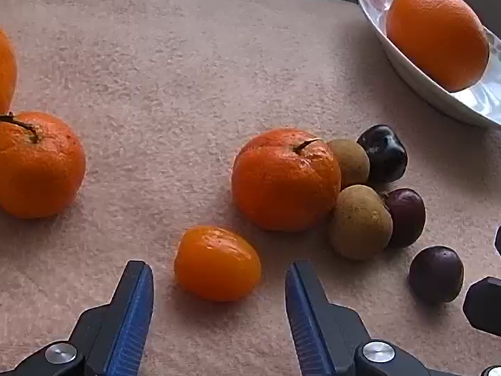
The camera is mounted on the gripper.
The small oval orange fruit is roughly 2.9 cm across.
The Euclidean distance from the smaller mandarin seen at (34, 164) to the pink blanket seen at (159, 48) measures 11.2 cm.
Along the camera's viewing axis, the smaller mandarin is 12.6 cm out.
